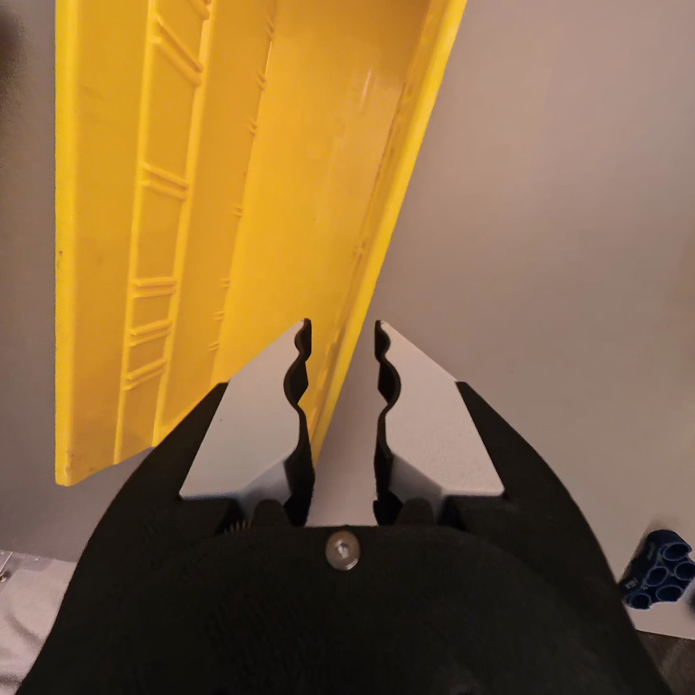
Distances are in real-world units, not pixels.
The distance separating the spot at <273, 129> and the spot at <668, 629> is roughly 573 millimetres.
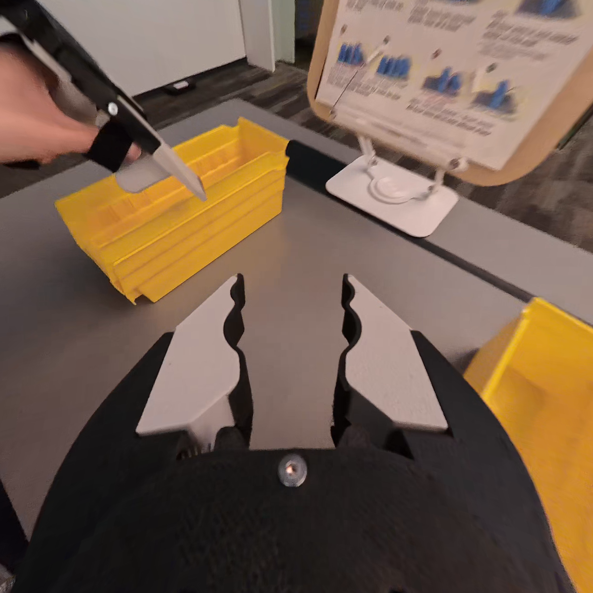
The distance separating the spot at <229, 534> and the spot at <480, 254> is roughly 506 millimetres.
